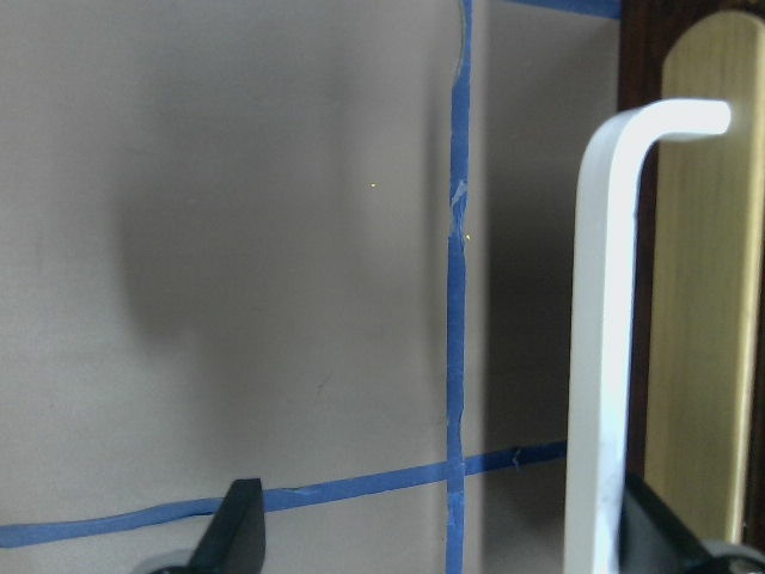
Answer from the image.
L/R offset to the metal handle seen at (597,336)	1.6 inches to the right
